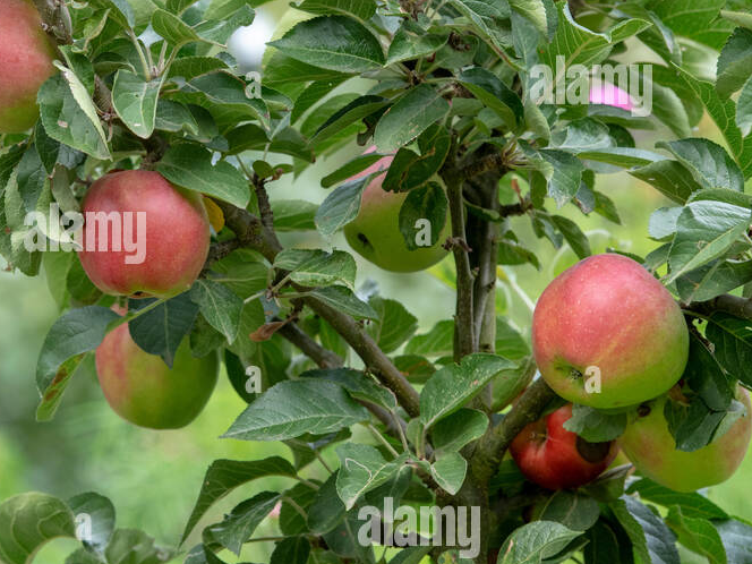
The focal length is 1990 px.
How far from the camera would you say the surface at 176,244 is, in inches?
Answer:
32.5 in
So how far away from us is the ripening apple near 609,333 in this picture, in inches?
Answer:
31.8 in
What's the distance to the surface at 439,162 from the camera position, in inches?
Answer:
34.2 in
